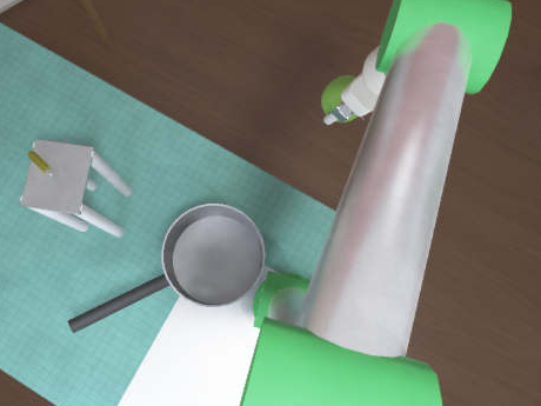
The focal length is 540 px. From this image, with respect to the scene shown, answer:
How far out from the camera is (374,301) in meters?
0.322

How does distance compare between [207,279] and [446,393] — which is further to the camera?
[446,393]

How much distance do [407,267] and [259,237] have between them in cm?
56.7

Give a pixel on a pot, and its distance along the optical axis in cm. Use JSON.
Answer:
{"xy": [199, 263], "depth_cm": 97.0}

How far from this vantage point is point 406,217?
36.2 centimetres

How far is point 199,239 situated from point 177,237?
4.3 cm

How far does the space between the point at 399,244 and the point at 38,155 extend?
0.564 m

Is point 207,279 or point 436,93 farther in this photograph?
point 207,279

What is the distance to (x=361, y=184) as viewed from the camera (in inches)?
15.28

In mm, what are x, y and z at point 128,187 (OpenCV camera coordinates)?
(-256, -27, 967)

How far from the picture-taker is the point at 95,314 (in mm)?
837

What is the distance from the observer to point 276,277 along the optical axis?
0.836 meters

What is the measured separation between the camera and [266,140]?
1.986 m

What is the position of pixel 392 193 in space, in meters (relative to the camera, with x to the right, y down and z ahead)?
(0.082, -0.006, 0.372)

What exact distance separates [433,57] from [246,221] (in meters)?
0.525

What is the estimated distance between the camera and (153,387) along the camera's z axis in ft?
3.054

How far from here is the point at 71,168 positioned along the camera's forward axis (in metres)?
0.742
